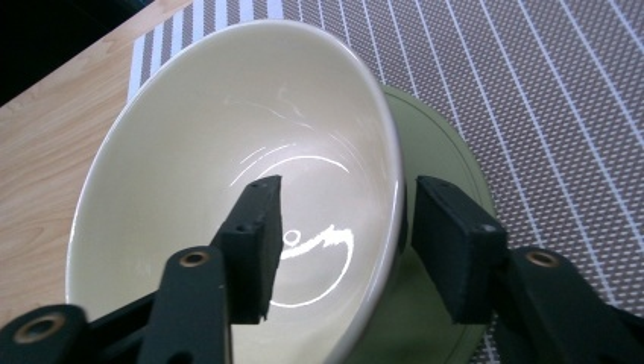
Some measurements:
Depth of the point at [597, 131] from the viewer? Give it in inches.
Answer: 4.5
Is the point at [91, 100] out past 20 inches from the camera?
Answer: no
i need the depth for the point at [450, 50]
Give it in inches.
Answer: 5.9
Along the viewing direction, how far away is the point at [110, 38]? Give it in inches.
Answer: 12.4
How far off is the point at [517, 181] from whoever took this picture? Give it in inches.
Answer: 4.8
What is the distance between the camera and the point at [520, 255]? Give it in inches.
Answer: 2.6
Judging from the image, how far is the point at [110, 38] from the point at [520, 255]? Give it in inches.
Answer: 15.0
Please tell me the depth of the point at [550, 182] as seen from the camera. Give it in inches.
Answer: 4.6
